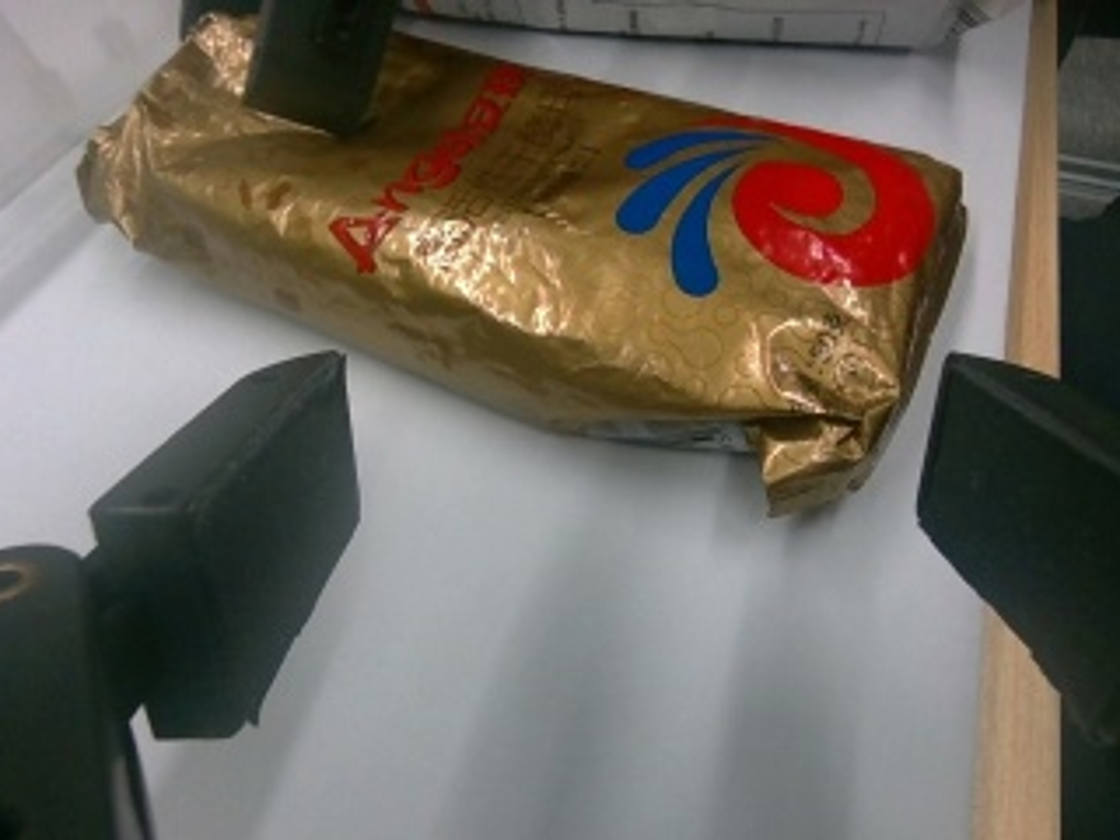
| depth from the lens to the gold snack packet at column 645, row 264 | 5.4 in |
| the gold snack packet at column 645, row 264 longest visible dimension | 6.7 in |
